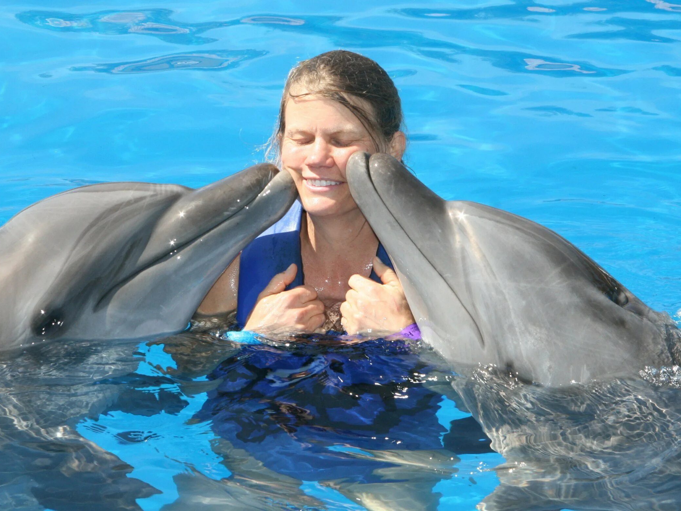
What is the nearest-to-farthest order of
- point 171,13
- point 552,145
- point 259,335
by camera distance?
1. point 259,335
2. point 552,145
3. point 171,13

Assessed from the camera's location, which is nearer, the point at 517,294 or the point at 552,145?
the point at 517,294

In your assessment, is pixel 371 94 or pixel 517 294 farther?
pixel 371 94

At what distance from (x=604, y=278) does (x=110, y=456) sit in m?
2.33

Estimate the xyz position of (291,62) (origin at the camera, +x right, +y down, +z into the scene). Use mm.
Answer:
(-571, -2251, 10621)

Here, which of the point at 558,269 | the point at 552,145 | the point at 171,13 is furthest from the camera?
the point at 171,13

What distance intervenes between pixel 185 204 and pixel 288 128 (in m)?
0.95

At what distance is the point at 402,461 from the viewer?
165 inches

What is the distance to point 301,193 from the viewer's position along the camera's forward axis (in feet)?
16.3

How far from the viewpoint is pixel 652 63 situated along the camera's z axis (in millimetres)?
10914

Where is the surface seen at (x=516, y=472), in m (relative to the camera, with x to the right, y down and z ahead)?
(0.76, 0.94, 3.98)

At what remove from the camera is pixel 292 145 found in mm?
4924

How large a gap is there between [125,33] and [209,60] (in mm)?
1343

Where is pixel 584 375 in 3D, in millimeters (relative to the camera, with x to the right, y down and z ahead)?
(1038, 511, 3912)

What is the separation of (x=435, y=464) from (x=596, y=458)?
0.72 meters

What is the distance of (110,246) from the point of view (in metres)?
4.16

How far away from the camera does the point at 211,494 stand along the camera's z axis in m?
4.14

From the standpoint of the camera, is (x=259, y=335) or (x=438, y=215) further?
(x=259, y=335)

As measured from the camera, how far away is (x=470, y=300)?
401 centimetres

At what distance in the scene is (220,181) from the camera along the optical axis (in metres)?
4.36

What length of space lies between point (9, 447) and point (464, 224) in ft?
7.43

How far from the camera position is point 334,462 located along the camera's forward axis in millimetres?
4161

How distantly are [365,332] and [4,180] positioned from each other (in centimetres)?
546
